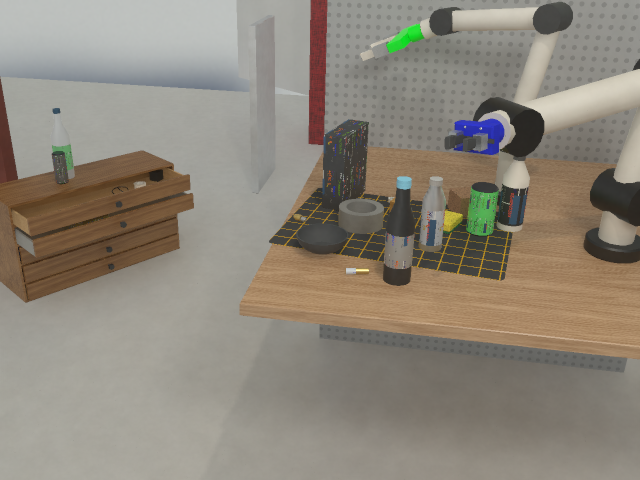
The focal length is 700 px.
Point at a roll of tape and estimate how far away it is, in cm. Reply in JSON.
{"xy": [361, 220], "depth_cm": 170.0}
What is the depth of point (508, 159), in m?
1.856
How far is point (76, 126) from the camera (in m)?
5.259
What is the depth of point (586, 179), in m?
2.106
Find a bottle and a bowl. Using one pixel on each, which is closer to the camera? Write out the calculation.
Bottle: pixel (399, 236), depth ≈ 143.1 cm
Bowl: pixel (322, 237), depth ≈ 166.5 cm
Depths: 143.1 < 166.5
Closer to the camera: bottle
